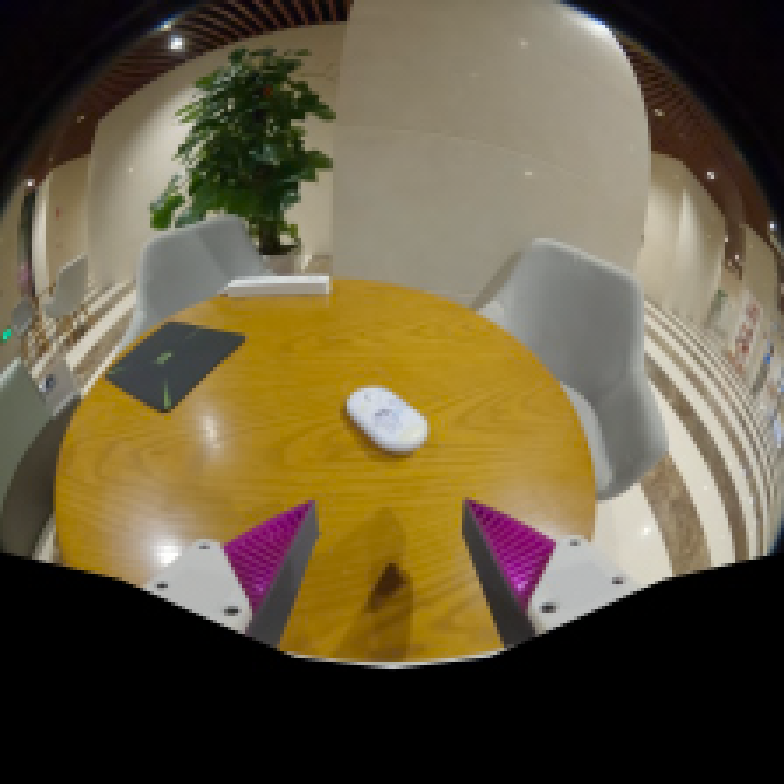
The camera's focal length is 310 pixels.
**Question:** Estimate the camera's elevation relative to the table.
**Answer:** 25.1 cm.

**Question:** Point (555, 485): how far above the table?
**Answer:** 0.0 cm.

